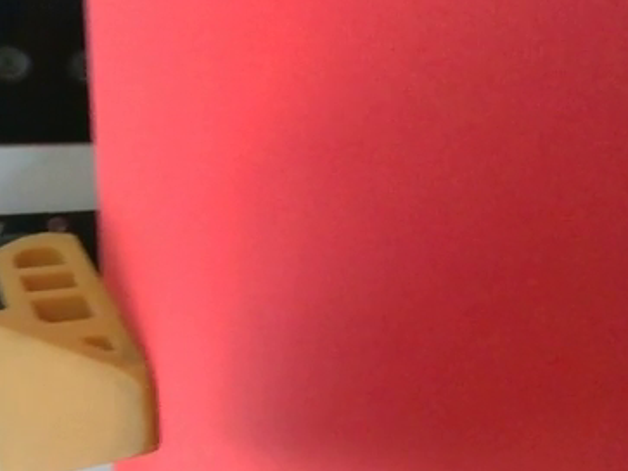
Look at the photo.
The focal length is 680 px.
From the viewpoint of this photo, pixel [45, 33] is 6.6 in away.
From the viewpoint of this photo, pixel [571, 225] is 2.7 in away.
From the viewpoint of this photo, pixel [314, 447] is 3.6 in away.
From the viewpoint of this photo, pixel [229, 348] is 3.9 in away.
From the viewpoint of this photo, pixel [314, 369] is 3.5 in away.
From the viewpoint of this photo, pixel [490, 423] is 3.1 in away.
